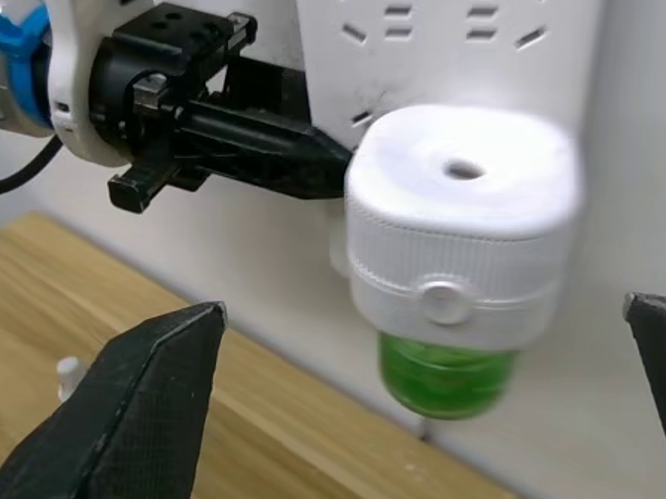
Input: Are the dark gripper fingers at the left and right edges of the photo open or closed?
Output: Open.
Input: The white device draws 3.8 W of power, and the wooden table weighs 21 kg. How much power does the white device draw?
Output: 3.8 W
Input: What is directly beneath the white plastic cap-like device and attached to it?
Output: A green translucent container is attached beneath the white device.
Input: Range to point column 216, row 310? No need to be exact.
Output: roughly 4 inches
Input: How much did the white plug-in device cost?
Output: Can't tell from the photo.
